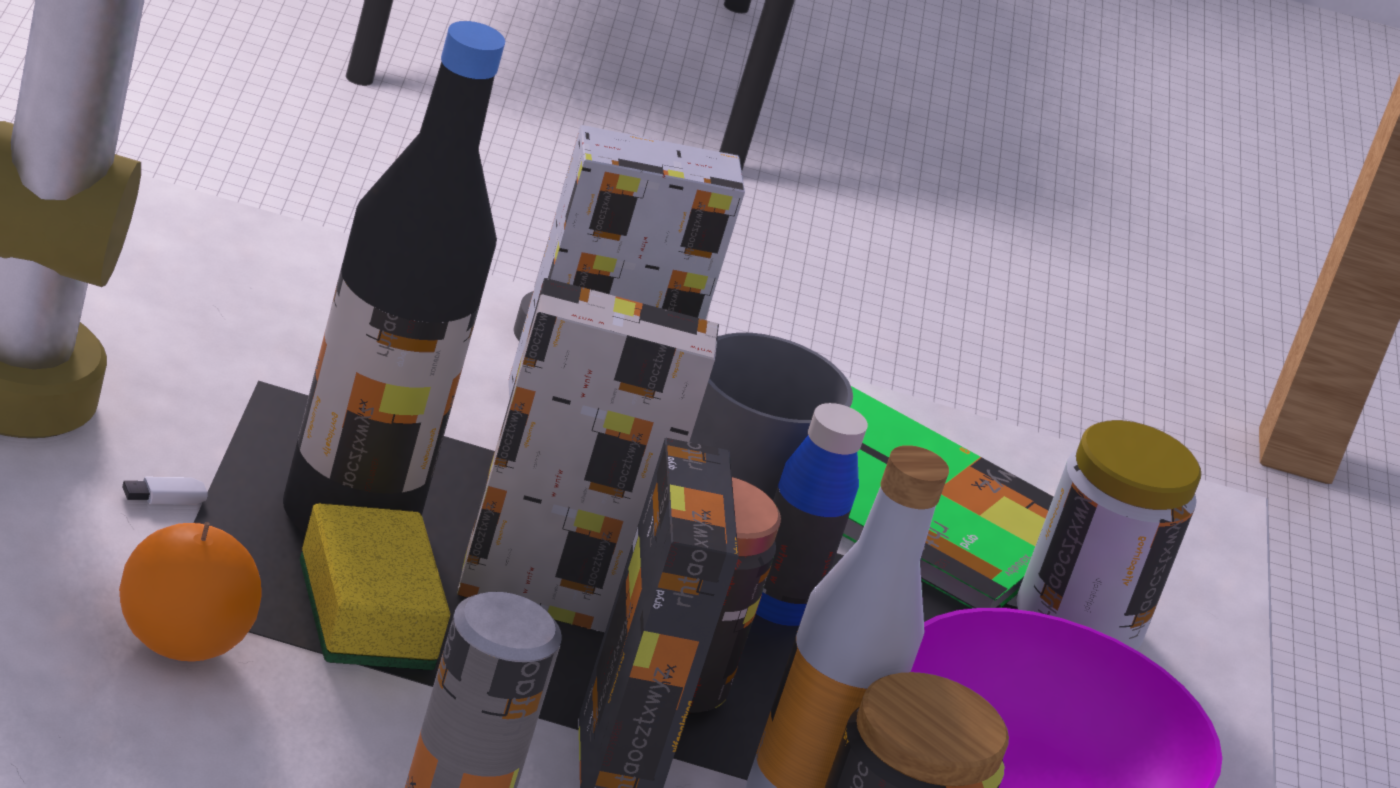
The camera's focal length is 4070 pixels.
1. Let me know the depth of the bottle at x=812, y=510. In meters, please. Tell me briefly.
Around 2.21 m.
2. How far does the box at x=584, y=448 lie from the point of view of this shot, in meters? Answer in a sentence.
I'd estimate 2.14 m.
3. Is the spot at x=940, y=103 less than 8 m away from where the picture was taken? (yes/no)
Yes.
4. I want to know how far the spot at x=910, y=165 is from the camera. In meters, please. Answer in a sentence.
That's 4.21 m.
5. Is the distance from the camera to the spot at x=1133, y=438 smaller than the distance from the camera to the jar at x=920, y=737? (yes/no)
No.
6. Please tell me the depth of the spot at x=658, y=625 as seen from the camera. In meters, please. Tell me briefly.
Estimated at 1.98 m.
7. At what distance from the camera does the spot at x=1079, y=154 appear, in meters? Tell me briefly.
Roughly 4.34 m from the viewpoint.
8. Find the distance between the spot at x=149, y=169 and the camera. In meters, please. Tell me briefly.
Depth: 3.79 m.
